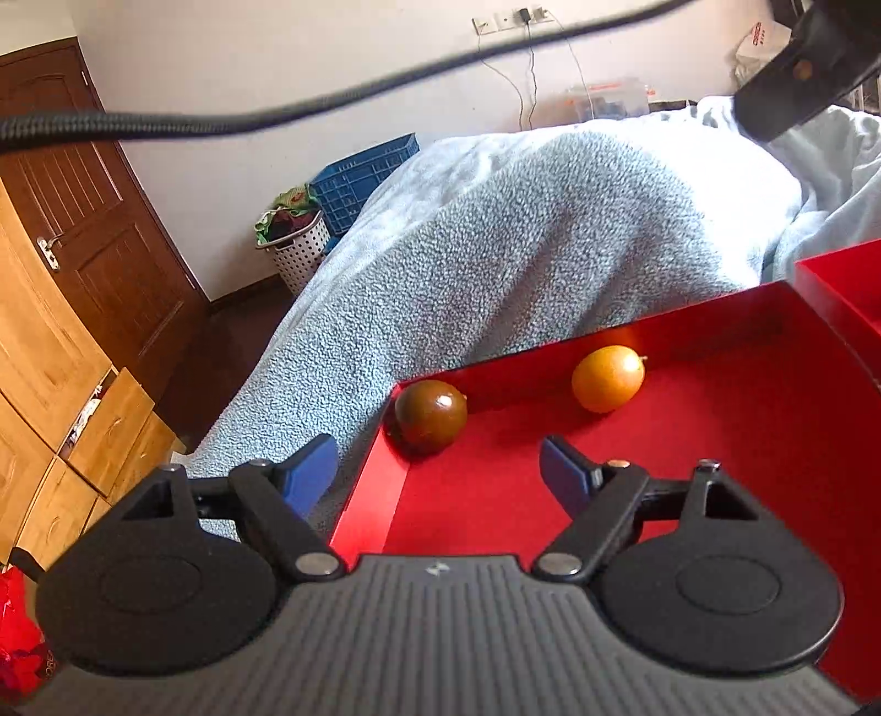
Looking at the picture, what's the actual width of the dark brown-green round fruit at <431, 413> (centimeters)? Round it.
About 4 cm.

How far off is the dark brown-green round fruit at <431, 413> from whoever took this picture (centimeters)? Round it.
About 22 cm.

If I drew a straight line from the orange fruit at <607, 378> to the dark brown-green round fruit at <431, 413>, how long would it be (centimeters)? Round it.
About 9 cm.

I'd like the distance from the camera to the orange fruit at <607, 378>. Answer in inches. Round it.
About 8 in.

